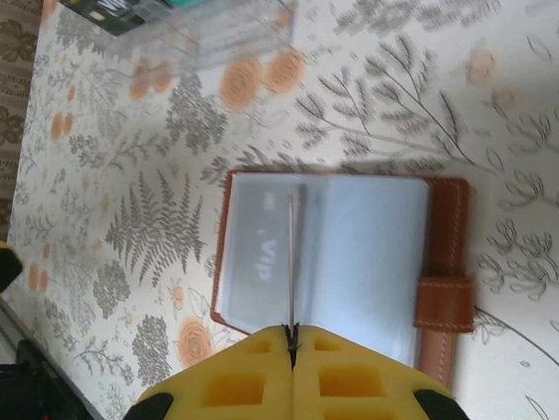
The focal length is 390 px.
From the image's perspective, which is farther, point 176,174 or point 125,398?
point 125,398

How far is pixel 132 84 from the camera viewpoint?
15.01 inches

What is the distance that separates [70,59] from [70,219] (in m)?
0.214

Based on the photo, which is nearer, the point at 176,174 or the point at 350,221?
the point at 350,221

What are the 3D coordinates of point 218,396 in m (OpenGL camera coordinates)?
(-0.011, -0.034, -0.072)

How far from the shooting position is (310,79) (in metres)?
0.231

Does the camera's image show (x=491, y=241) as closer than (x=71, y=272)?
Yes

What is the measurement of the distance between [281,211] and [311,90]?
0.245 feet

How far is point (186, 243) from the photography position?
301mm

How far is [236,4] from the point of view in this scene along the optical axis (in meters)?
0.281

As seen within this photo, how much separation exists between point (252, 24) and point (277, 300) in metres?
0.188

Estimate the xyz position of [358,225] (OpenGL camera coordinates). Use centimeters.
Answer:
(3.7, -0.7, -18.3)

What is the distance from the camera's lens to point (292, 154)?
9.30 inches

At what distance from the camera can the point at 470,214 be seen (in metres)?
0.166

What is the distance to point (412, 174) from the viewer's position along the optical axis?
7.29 inches

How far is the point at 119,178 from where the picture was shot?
0.382 m

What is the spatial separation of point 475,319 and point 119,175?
1.099 feet

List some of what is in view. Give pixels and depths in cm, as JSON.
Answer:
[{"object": "open card holder", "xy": [364, 259], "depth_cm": 18.0}]
